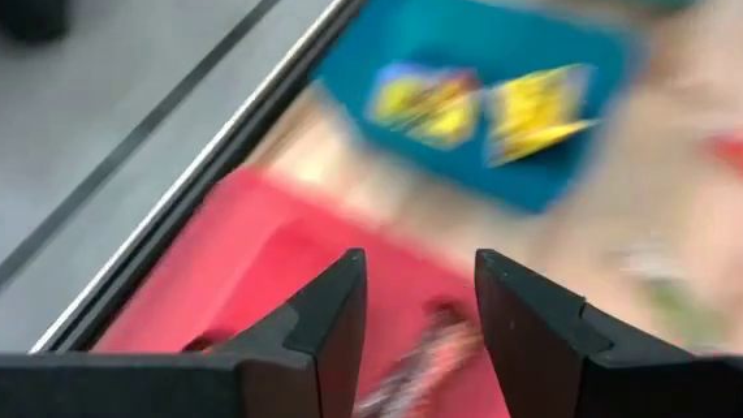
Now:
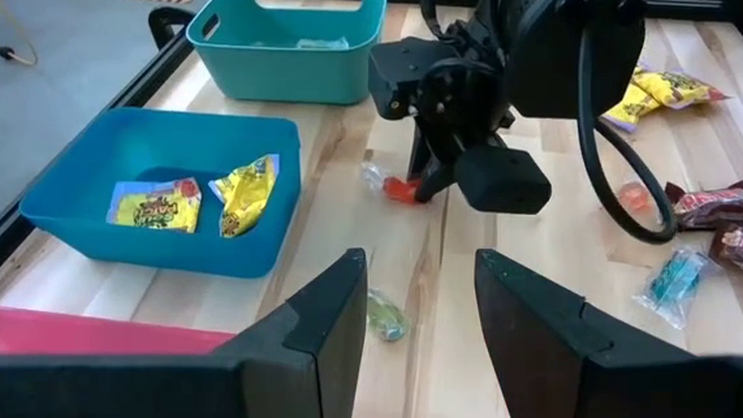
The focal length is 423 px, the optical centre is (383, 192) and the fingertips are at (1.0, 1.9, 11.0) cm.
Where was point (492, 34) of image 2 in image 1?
out of view
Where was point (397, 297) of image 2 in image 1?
[711, 297]
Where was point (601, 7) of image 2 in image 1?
out of view
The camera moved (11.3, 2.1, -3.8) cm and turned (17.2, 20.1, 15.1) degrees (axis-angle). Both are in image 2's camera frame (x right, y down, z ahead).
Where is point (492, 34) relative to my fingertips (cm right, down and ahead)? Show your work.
Match in image 1: out of view, so can't triangulate
Depth ≈ 26.0 cm
Right of the camera = (x - centre x) * depth / focal length = (492 - 383) * 26.0 / 423 = 6.7 cm
Down from the camera = (y - centre y) * depth / focal length = (34 - 192) * 26.0 / 423 = -9.7 cm
From the fingertips = (right, down, depth) - fingertips = (6.7, -9.7, 26.0) - (1.0, 1.9, 11.0) = (5.7, -11.6, 15.0) cm
If I closed now, would that point be between the fingertips? no
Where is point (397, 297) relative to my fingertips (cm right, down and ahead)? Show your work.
Match in image 1: (711, 297)
Lens distortion: small
Corrected for the turn = (711, 297) rotated by (-17.2, -20.1, -15.1) degrees = (564, 344)
Shift in x = 564 - 397 = 167 px
Pixels from centre = 564 - 383 = 181 px
Depth = (focal length * move right - pixels from centre * move ahead) / shift = (423 * 11.3 - 181 * (-3.8)) / 167 = (4779.9 - (-687.8)) / 167 = 5467.7 / 167 = 32.7 cm
Right of the camera = (x - centre x) * depth / focal length = (397 - 383) * 32.7 / 423 = 1.1 cm
Down from the camera = (y - centre y) * depth / focal length = (297 - 192) * 32.7 / 423 = 8.1 cm
From the fingertips = (right, down, depth) - fingertips = (1.1, 8.1, 32.7) - (1.0, 1.9, 11.0) = (0.1, 6.2, 21.7) cm
If I closed now, would that point be between the fingertips? no
